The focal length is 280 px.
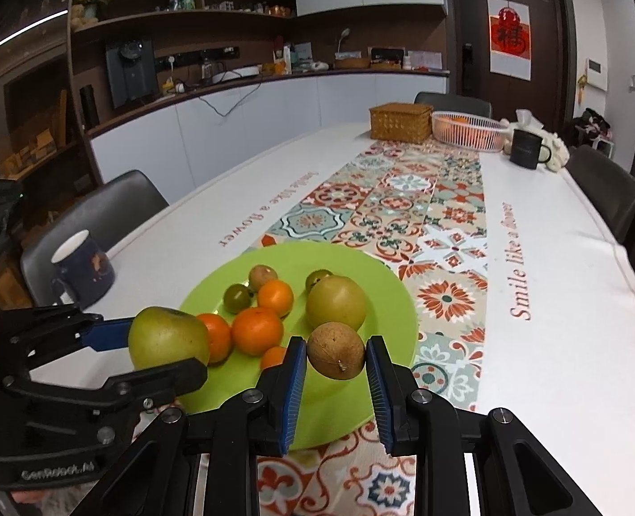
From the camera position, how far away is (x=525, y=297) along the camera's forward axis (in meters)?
0.228

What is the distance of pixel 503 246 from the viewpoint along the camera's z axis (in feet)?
0.974

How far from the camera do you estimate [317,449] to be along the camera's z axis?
0.152m

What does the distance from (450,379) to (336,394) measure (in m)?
0.089

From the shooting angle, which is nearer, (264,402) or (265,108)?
(264,402)

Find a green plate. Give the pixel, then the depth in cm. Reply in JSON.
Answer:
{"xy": [386, 293], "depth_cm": 23.6}

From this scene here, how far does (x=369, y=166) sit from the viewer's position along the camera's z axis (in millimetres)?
554

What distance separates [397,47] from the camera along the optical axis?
1498 millimetres

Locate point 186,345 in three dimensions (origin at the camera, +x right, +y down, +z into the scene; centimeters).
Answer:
(-6.9, 4.4, 12.6)

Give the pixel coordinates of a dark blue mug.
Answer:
(82,270)

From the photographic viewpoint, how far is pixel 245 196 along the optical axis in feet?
1.634

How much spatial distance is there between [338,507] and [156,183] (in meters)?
1.136

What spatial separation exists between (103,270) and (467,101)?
53.13 inches

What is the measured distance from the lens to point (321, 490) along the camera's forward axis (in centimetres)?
12.8

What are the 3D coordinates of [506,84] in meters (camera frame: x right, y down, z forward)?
(1.367, -1.332, 1.387)

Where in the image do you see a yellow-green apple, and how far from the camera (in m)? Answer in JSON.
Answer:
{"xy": [335, 303], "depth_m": 0.200}

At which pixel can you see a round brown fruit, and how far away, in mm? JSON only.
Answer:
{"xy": [335, 350], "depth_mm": 114}

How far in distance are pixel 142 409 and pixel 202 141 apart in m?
1.219

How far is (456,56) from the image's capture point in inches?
53.90

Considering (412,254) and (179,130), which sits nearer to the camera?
(412,254)

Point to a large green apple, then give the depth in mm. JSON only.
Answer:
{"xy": [169, 336], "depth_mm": 123}

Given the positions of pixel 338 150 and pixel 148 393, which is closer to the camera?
pixel 148 393
